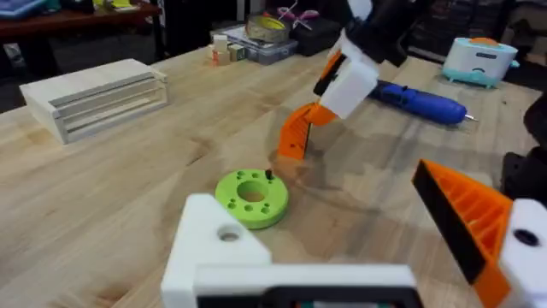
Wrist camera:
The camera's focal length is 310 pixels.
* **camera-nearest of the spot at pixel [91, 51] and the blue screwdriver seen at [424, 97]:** The blue screwdriver seen at [424, 97]
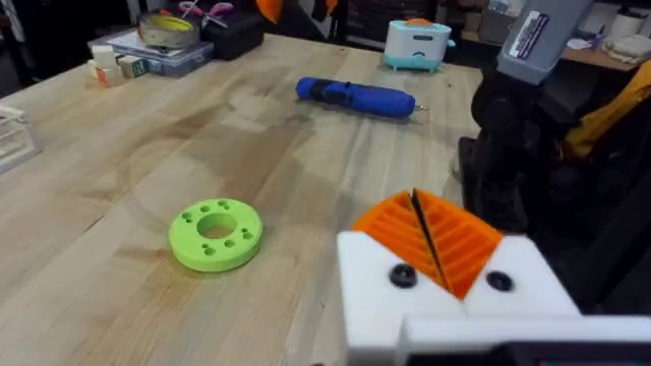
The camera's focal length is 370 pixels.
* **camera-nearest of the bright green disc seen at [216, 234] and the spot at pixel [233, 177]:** The bright green disc seen at [216, 234]
